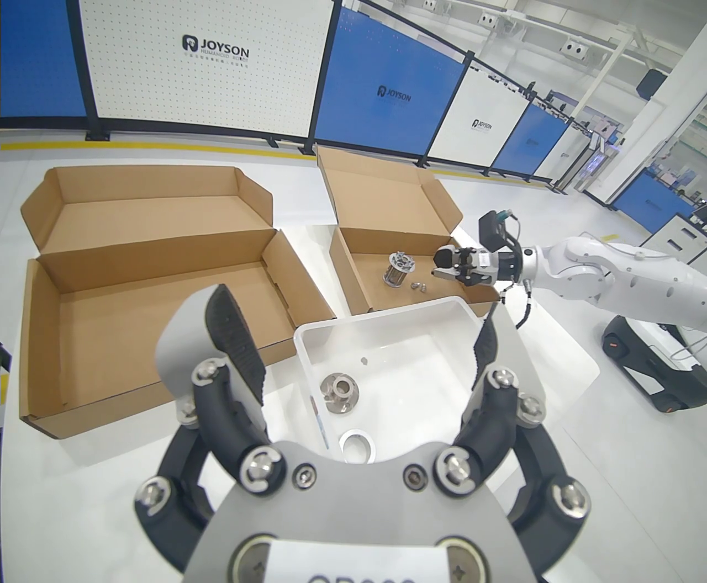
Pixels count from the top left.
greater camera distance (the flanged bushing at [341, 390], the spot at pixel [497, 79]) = The spot at pixel [497, 79]
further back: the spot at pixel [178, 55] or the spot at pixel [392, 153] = The spot at pixel [392, 153]
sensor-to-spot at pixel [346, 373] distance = 0.41 m
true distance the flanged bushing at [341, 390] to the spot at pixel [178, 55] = 2.07 m
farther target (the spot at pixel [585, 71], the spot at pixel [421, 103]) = The spot at pixel [585, 71]
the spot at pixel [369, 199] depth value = 0.62 m
